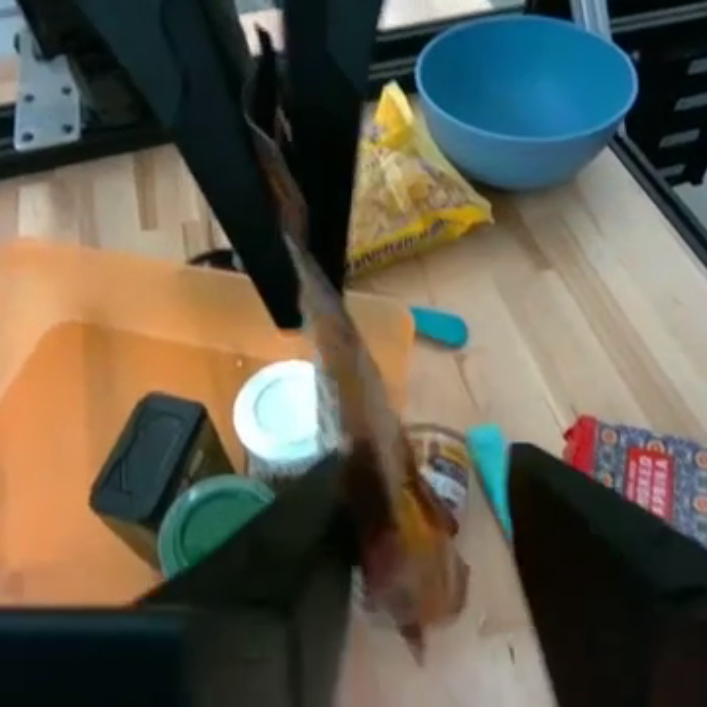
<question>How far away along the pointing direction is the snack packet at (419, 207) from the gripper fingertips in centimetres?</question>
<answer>32.1 centimeters</answer>
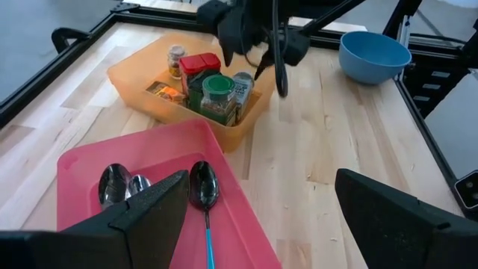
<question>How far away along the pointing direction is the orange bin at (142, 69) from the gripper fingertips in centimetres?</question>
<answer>37.7 centimeters</answer>
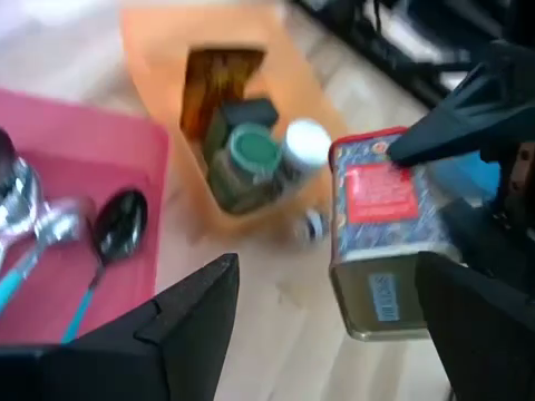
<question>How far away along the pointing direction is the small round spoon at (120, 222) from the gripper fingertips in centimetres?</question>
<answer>18.5 centimeters</answer>
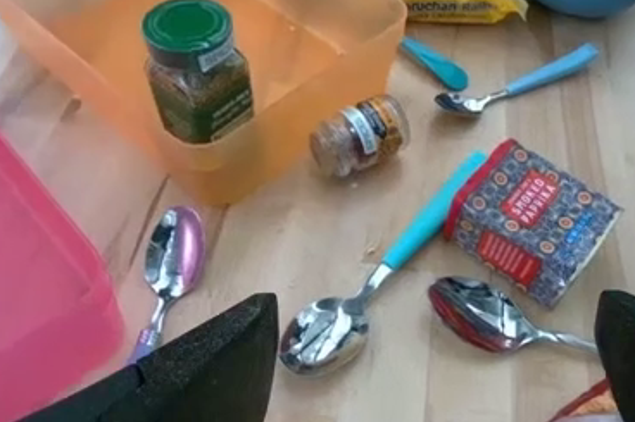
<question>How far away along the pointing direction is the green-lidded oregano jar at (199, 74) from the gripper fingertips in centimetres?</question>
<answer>19.4 centimeters</answer>
